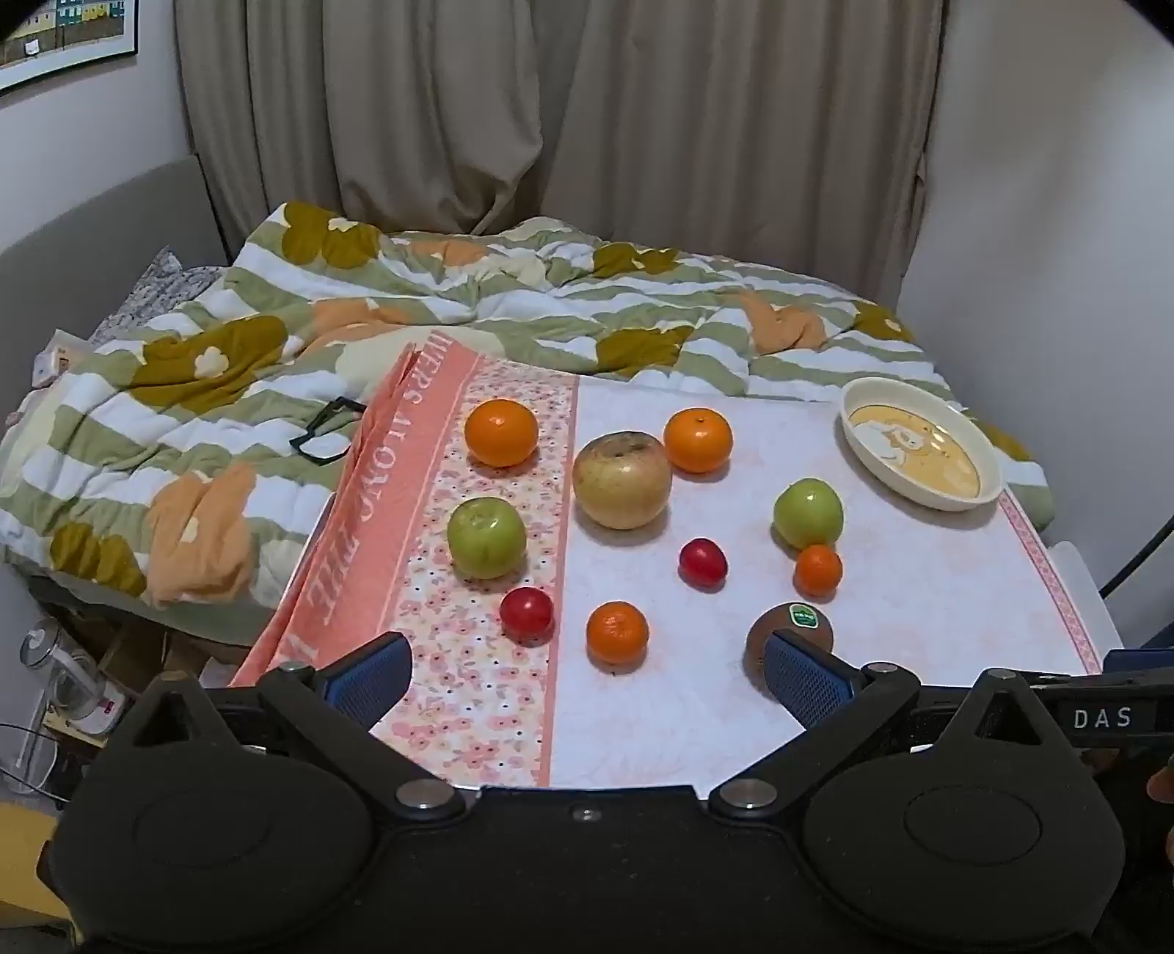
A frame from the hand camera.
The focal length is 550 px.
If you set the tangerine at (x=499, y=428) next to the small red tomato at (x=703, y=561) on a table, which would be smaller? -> The small red tomato
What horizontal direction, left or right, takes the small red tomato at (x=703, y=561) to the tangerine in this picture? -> Left
